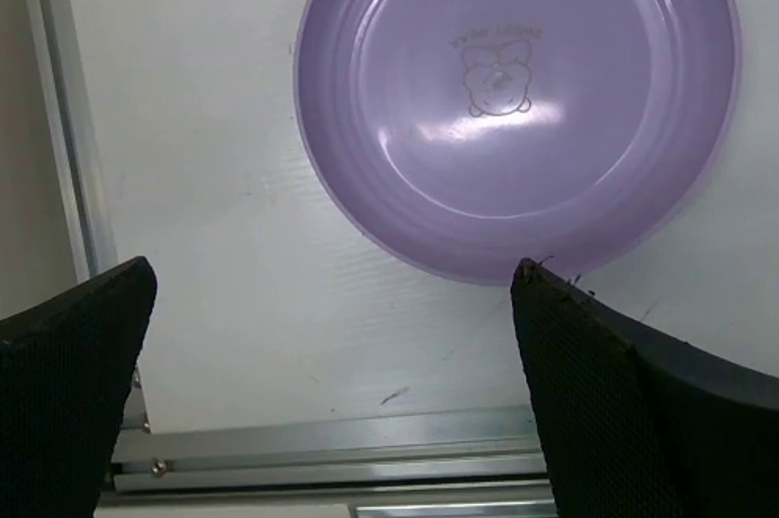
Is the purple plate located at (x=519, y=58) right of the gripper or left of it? right
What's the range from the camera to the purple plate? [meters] 0.301 meters
